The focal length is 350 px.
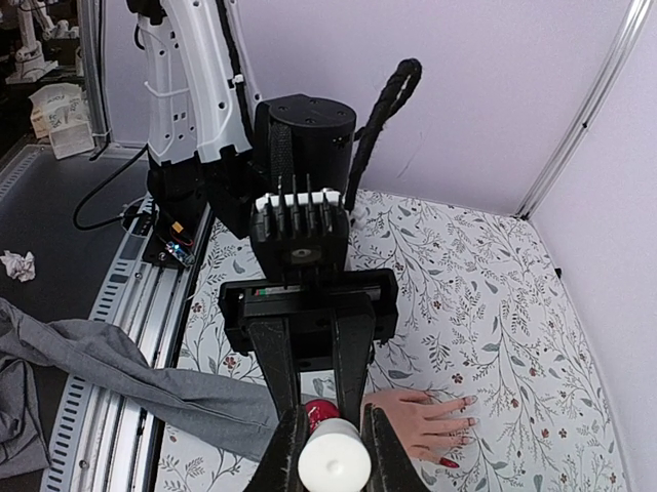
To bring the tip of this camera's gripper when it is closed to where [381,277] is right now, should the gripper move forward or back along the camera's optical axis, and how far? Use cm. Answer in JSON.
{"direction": "forward", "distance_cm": 10.1}

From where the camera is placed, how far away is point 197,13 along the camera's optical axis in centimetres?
23.4

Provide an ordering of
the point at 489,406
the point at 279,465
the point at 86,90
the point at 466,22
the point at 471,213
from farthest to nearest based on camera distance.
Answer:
1. the point at 471,213
2. the point at 86,90
3. the point at 466,22
4. the point at 489,406
5. the point at 279,465

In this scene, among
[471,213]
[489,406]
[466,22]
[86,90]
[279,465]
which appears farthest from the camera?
[471,213]

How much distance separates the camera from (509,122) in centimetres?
64.8

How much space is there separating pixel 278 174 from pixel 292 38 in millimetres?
457

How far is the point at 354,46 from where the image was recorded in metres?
0.551

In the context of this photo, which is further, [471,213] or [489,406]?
[471,213]

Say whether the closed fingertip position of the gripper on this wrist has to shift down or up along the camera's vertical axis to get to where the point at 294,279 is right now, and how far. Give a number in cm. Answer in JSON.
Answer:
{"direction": "up", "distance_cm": 3.7}

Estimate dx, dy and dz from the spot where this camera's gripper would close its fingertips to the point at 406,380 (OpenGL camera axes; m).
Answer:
(0.101, -0.131, -0.344)

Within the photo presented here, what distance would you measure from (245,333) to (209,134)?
173 mm

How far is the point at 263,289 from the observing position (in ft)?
0.610

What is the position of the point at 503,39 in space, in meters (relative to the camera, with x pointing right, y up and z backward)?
(0.323, 0.380, -0.518)

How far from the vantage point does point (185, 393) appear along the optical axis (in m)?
0.327

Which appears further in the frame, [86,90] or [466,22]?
[86,90]

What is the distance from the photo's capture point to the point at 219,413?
32.3 centimetres

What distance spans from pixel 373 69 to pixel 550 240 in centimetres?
56.1

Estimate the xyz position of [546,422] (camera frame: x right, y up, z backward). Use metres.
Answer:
(0.332, -0.274, -0.416)

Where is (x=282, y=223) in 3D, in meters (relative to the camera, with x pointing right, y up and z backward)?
(-0.016, 0.007, -0.119)

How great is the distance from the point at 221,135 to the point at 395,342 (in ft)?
1.175

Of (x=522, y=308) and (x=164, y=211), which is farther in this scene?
(x=522, y=308)

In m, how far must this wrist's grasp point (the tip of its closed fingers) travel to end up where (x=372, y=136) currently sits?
0.110

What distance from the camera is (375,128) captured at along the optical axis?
5.53 inches

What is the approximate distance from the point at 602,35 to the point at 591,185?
0.325 meters

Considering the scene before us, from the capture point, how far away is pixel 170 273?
1.558 ft

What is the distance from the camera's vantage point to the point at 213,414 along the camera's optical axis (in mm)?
323

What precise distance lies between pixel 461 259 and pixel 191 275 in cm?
46.8
